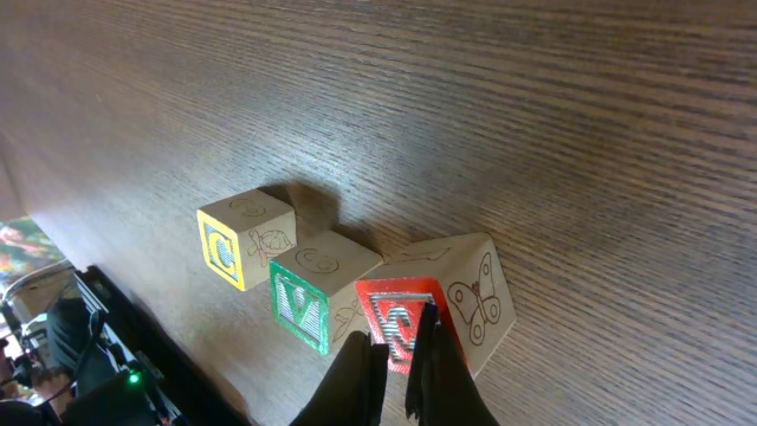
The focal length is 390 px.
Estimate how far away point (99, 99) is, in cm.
27.4
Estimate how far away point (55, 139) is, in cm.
38.7
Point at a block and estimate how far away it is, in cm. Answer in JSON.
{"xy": [248, 223], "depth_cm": 15.5}
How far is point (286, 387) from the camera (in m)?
0.239
